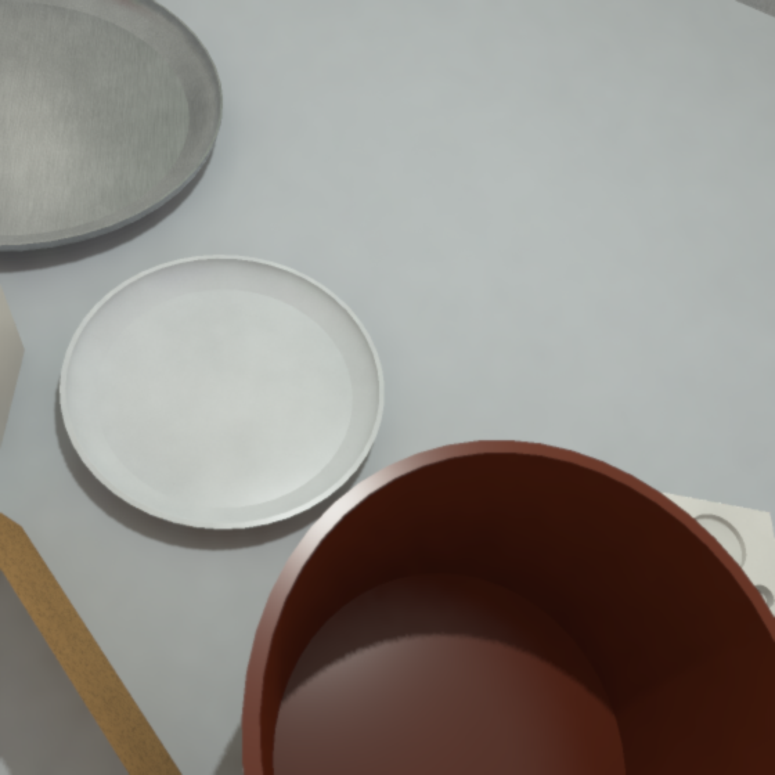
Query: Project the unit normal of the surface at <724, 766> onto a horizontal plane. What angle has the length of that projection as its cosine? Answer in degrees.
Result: 5°
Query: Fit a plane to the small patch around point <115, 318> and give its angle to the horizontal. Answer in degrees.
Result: 35°
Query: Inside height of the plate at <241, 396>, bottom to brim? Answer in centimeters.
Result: 1.0 centimeters
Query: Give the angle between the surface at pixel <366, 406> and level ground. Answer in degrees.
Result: 38°
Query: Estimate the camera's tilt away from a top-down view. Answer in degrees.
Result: 33°
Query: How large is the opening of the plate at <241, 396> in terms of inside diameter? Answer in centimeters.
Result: 13.4 centimeters
